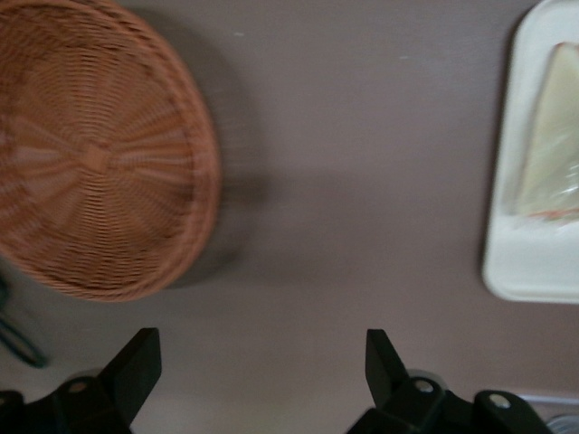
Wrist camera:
the round reddish-brown basket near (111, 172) distance along gripper axis = 8.7 inches
end effector line-up move for the round reddish-brown basket = 7.0 inches left / 2.7 inches up
